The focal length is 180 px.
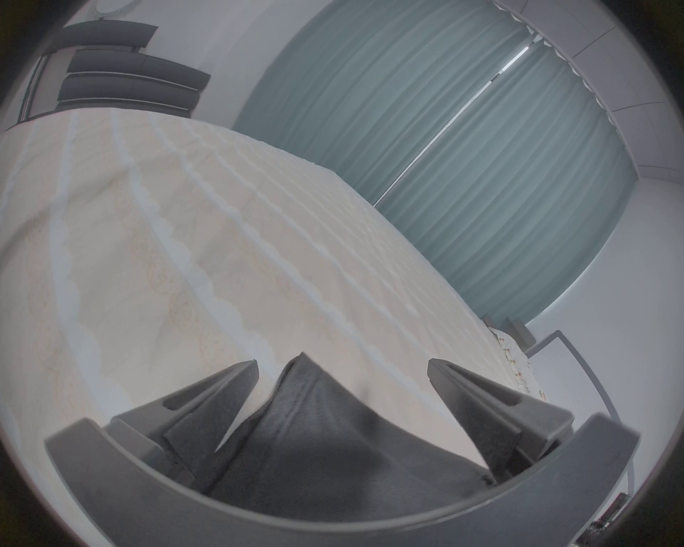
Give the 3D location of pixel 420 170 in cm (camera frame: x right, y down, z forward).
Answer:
(56.4, -74.0, 115.1)

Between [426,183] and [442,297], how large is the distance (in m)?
0.971

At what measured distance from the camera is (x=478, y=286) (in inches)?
50.26

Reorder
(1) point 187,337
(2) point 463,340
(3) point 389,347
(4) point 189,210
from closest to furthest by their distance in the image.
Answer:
1. (1) point 187,337
2. (4) point 189,210
3. (3) point 389,347
4. (2) point 463,340

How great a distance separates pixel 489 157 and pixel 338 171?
1130 millimetres

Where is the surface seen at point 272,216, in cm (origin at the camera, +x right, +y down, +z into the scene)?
(-8.6, -7.3, 21.8)

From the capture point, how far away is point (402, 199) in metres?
1.253

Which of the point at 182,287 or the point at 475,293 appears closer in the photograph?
the point at 182,287

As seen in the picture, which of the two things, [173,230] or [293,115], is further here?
[293,115]

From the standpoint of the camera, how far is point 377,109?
1.094 metres

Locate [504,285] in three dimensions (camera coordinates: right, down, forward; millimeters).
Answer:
(1354, 91, 1218)

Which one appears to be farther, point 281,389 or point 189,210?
point 189,210

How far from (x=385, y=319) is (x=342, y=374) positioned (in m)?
0.112

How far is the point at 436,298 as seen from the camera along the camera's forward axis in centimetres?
50.6

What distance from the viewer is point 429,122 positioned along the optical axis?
101.1 cm

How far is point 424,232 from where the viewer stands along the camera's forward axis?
1270 mm

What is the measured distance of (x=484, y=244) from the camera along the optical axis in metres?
1.159

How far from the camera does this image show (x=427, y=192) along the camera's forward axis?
3.883ft

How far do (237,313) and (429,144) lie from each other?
1517 mm

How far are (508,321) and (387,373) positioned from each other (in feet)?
6.385

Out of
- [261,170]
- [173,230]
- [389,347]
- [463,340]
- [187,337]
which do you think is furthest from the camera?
[463,340]

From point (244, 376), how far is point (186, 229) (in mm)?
120

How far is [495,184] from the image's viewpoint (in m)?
0.993
